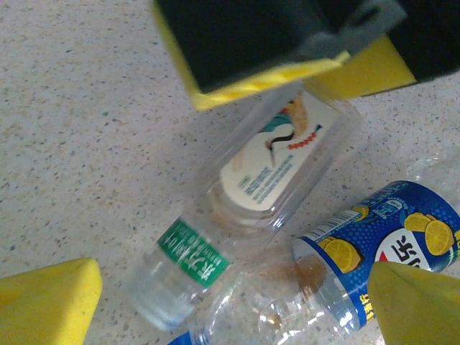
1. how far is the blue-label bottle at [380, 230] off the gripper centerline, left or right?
The TCP must translate sideways to align with the blue-label bottle at [380, 230], by 7.8 cm right.
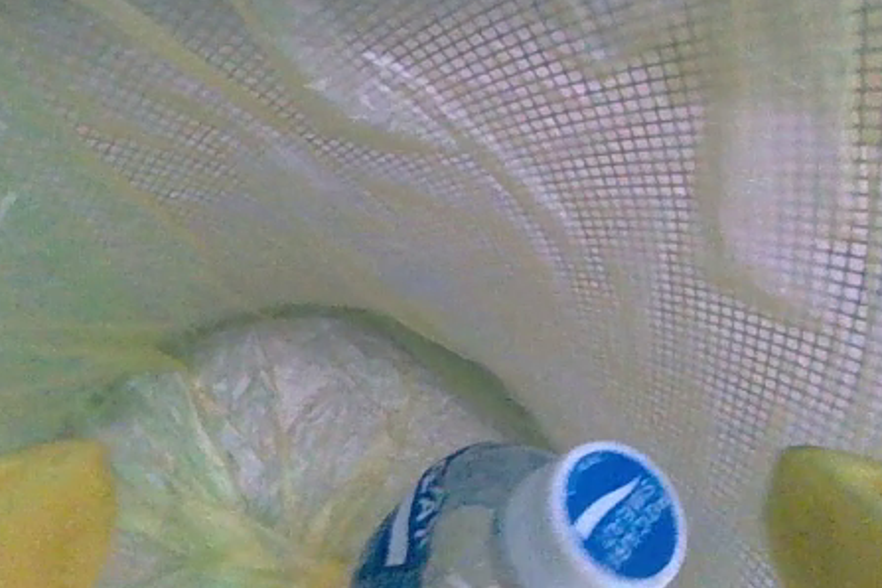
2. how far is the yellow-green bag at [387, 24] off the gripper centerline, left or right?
The TCP must translate sideways to align with the yellow-green bag at [387, 24], by 1.0 cm left.
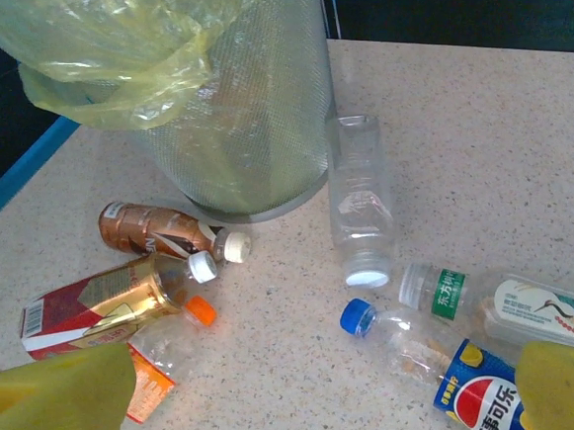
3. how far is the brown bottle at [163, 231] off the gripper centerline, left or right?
The TCP must translate sideways to align with the brown bottle at [163, 231], by 16.4 cm left.
